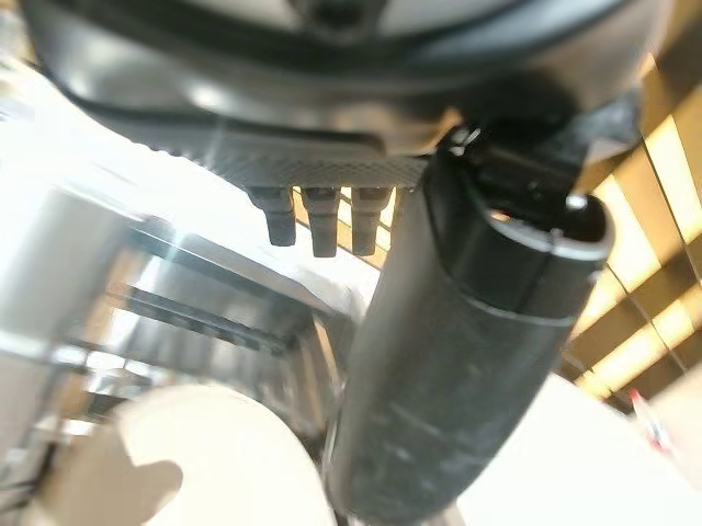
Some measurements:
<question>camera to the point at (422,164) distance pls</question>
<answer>Roughly 7.4 centimetres.</answer>
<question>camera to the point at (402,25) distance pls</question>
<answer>Roughly 4.4 centimetres.</answer>
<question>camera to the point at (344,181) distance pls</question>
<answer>Roughly 8.1 centimetres.</answer>
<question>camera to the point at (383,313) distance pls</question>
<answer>Roughly 7.3 centimetres.</answer>
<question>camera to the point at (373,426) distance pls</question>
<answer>Roughly 8.0 centimetres.</answer>
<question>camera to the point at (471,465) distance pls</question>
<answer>Roughly 8.0 centimetres.</answer>
